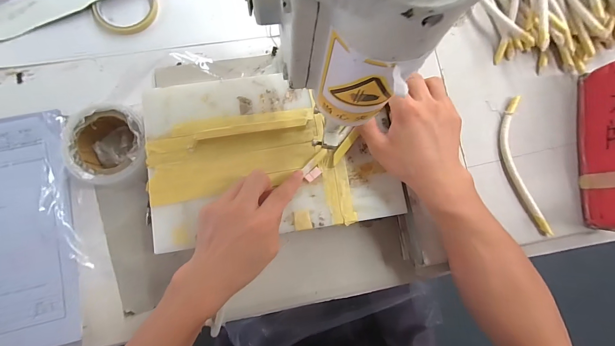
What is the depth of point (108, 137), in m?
0.363
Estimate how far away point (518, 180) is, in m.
0.374
